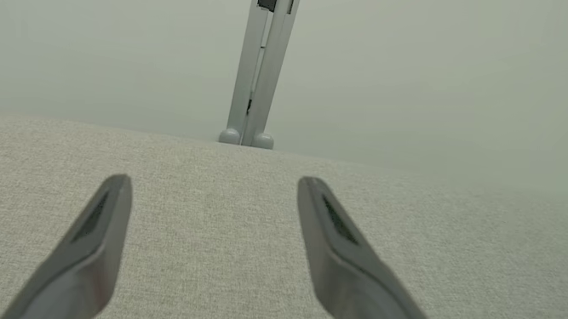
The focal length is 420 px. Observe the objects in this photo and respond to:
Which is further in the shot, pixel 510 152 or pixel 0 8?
pixel 510 152

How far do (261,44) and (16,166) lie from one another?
0.509m

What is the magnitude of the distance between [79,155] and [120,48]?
0.391 meters

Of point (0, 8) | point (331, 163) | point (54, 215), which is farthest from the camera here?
point (0, 8)

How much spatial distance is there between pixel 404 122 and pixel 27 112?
0.733 metres

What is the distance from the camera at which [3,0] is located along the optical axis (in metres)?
0.613

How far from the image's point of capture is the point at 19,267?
240 millimetres

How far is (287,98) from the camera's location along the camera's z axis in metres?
0.811

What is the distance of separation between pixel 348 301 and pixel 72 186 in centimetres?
30.7

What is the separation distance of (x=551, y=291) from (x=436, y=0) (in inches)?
21.76

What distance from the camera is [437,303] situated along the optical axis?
12.55 inches

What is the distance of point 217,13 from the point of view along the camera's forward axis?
0.705 m

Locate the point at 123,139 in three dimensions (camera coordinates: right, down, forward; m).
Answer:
(-0.165, -0.022, 0.413)

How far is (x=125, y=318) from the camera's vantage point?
0.233 meters

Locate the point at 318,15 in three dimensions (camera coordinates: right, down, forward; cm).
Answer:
(5.7, -24.9, 74.1)

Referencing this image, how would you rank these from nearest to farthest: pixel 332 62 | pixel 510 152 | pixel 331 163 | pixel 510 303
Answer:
pixel 510 303
pixel 331 163
pixel 332 62
pixel 510 152

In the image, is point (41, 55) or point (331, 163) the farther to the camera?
point (41, 55)

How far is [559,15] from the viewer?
0.830 m

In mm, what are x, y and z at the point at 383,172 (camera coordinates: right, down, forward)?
(112, 14, 507)

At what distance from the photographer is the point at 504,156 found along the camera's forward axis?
97.4 centimetres

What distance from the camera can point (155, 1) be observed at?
0.671 metres

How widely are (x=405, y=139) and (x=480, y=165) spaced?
0.632 feet

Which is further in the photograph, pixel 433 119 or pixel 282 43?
pixel 433 119
